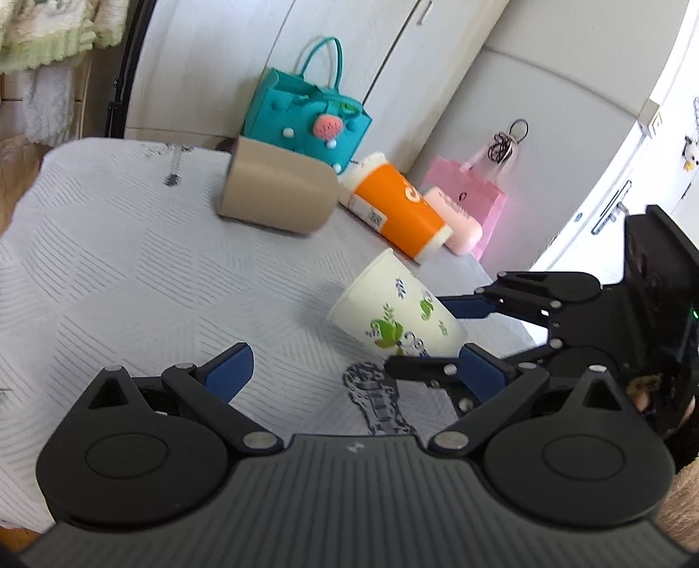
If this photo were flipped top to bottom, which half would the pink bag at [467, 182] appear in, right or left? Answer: Right
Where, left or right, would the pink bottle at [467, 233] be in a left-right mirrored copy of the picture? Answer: Left
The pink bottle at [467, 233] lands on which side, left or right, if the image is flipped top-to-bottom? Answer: Right
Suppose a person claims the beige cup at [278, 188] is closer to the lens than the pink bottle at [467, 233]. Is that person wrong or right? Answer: Right
